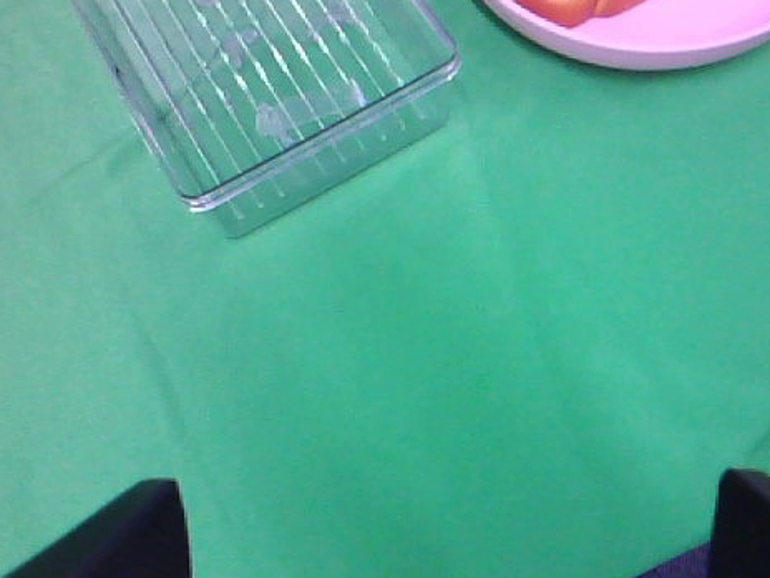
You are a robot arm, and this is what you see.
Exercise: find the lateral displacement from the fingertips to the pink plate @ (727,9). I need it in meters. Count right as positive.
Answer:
0.144
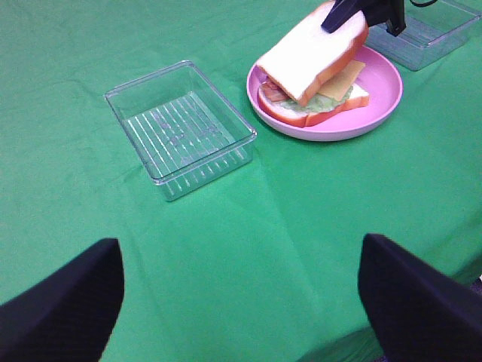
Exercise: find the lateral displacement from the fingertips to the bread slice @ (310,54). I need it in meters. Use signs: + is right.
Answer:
0.094
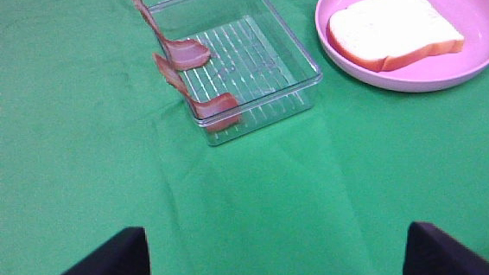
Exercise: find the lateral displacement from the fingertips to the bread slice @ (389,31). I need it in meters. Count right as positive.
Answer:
0.132
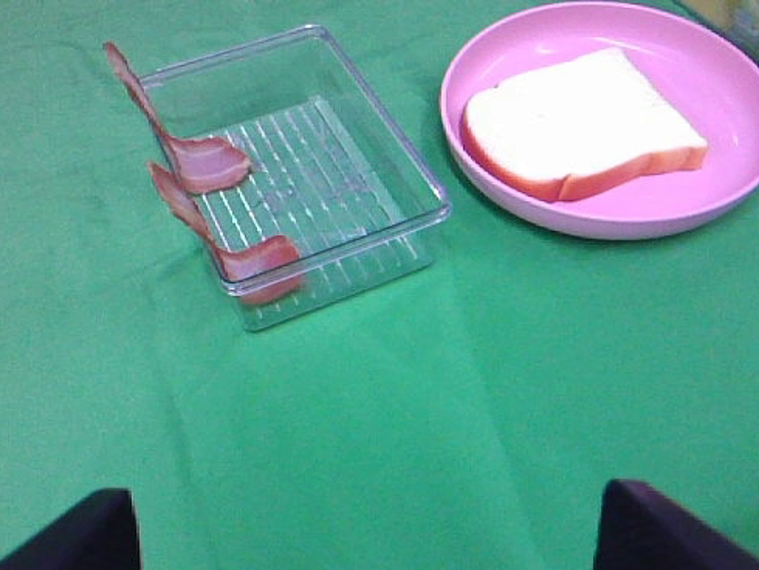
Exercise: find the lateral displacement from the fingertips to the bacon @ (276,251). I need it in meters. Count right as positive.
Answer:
-0.047
